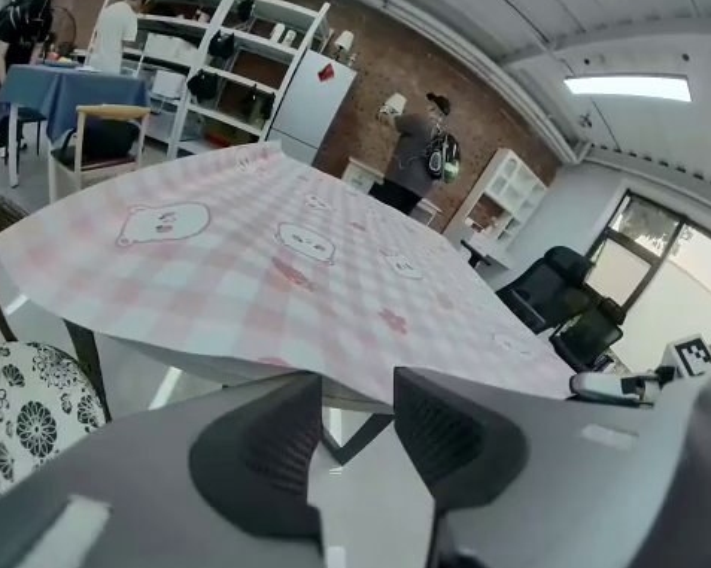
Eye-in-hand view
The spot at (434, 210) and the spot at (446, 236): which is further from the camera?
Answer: The spot at (446, 236) is further.
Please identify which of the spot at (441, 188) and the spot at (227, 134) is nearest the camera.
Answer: The nearer one is the spot at (227, 134).
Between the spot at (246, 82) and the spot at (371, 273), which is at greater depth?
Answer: Looks like the spot at (246, 82).
